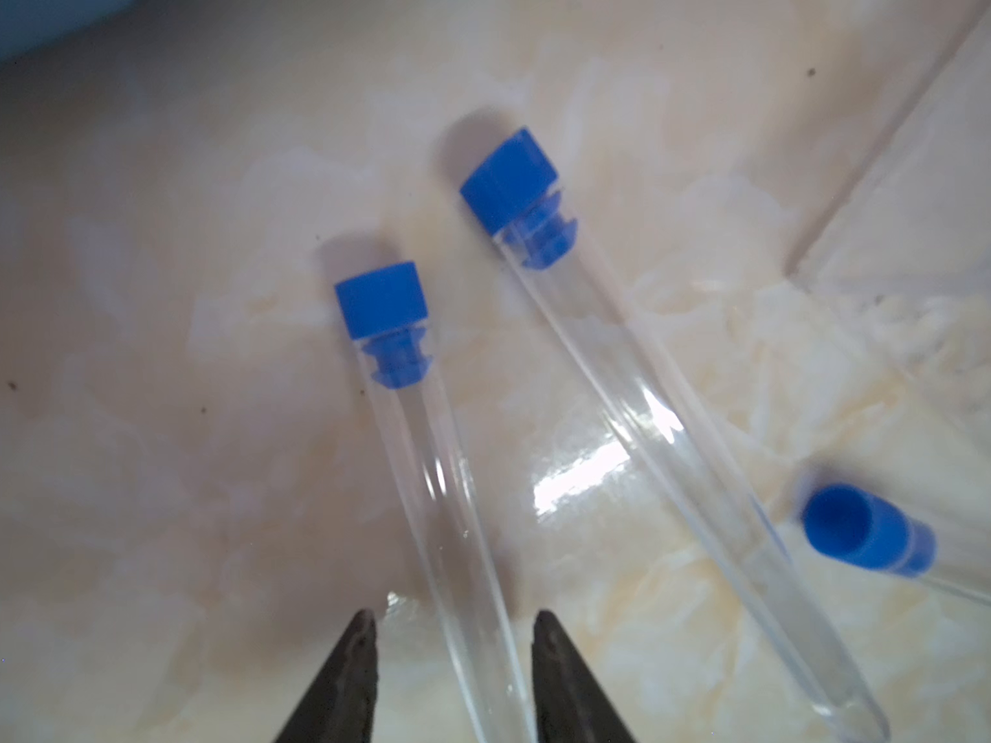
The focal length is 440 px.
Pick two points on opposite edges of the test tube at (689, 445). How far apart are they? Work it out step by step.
Actual size ≈ 1.7 cm
Endpoints: (650, 471), (715, 429)
Size in the image = √((715 - 650)² + (471 - 429)²) = 77 px
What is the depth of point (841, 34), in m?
0.08
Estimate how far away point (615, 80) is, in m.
0.08
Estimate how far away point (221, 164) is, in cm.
8.2
